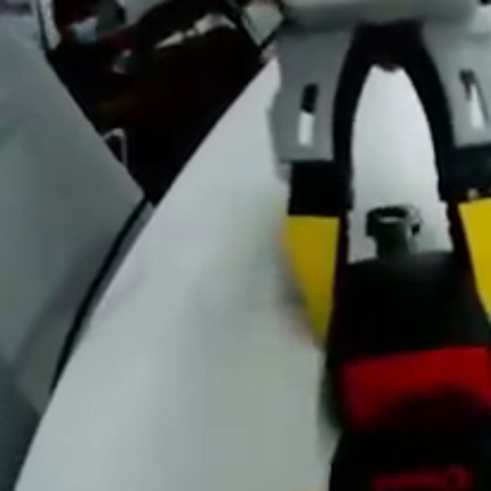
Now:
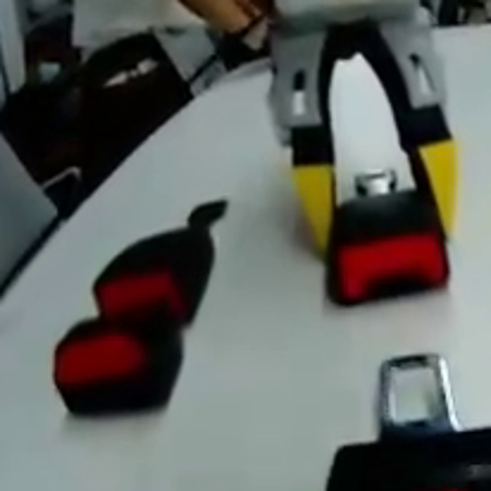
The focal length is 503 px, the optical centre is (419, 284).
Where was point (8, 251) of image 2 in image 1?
[84, 249]
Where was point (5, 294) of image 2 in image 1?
[90, 316]
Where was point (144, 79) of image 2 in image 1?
[202, 40]
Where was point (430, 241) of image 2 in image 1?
moved
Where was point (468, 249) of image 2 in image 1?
out of view
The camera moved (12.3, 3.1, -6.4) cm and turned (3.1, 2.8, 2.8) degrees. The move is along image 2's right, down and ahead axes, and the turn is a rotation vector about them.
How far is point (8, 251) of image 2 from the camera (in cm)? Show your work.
Match in image 1: (84, 249)
Lens distortion: too large to triangulate
Depth: about 31.6 cm
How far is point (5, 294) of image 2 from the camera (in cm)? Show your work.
Match in image 1: (90, 316)
Lens distortion: too large to triangulate
Depth: about 27.9 cm
